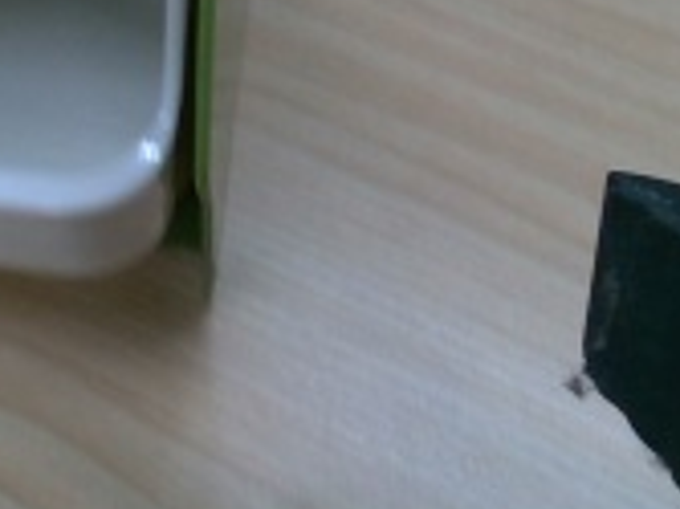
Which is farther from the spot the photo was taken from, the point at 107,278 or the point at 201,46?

The point at 107,278

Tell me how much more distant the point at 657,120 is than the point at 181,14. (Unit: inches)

4.7 inches

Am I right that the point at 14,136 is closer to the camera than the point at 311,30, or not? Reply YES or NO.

YES

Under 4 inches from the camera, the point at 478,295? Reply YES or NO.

NO

